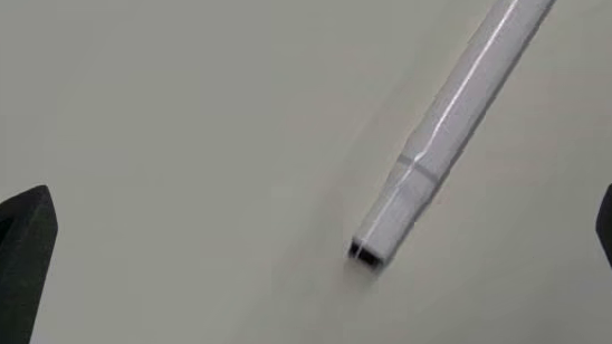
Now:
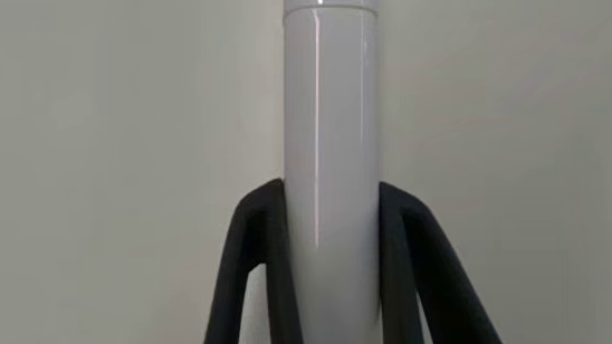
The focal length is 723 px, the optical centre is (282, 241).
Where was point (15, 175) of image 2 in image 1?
out of view
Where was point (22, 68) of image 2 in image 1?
out of view
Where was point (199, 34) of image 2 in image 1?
out of view
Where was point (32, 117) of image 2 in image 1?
out of view
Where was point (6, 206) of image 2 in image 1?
out of view
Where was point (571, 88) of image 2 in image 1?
out of view
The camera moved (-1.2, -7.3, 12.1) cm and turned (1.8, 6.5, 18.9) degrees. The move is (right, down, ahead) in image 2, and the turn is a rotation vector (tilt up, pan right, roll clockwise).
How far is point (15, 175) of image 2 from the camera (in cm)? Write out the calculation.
In image 1: out of view, so can't triangulate
Depth ≈ 15.1 cm
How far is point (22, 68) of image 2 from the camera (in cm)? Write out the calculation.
In image 1: out of view, so can't triangulate
Depth ≈ 15.2 cm
